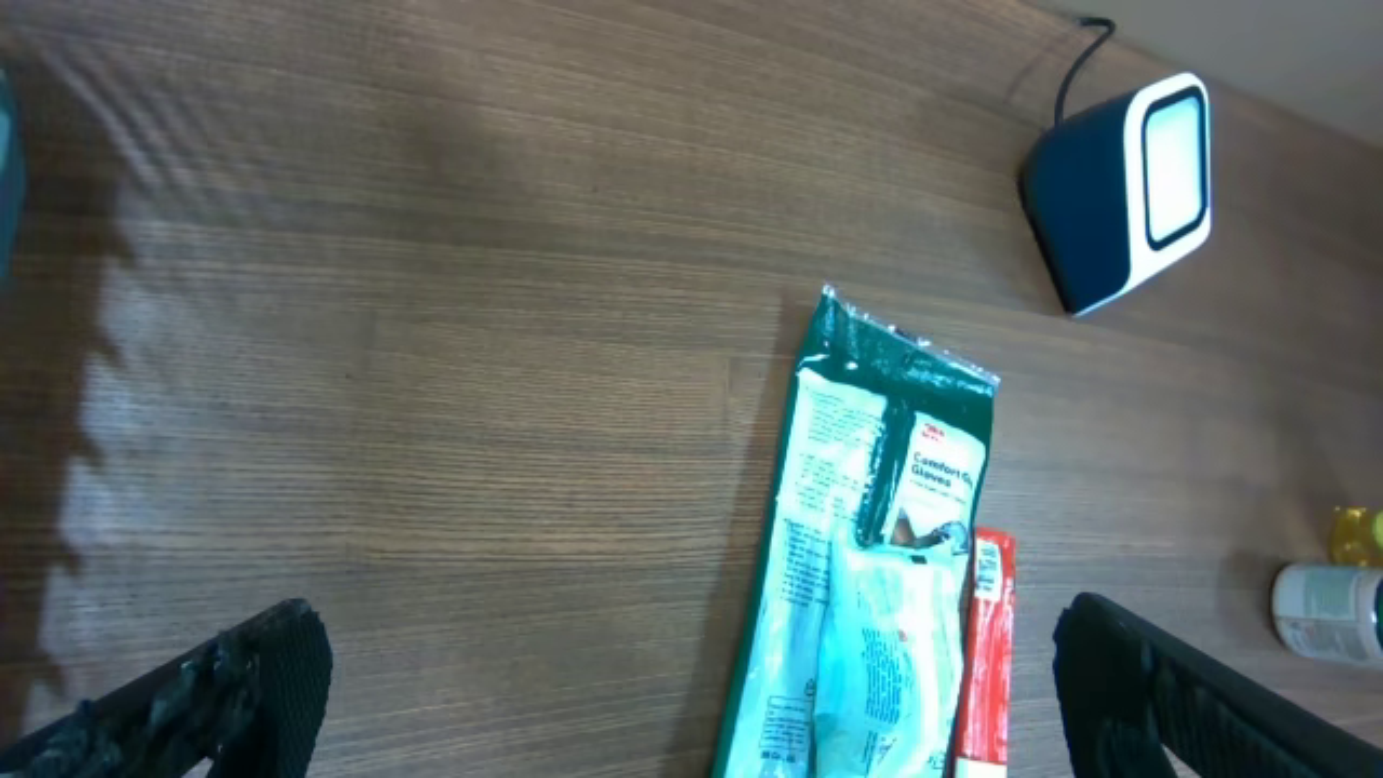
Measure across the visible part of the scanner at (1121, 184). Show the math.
Actual size ≈ 14.3 cm
Edge pixels: (1069, 315), (1164, 78)
Size in pixels = √((1164 - 1069)² + (315 - 78)²) = 255 px
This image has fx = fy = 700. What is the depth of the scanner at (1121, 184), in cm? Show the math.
Distance = focal length × actual size / size in pixels = 700 × 14.3 / 255 = 39.3 cm
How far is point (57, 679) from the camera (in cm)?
23.2
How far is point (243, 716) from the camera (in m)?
0.078
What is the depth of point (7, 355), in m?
0.239
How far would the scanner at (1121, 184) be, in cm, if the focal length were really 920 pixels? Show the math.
Distance = focal length × actual size / size in pixels = 920 × 14.3 / 255 = 51.6 cm
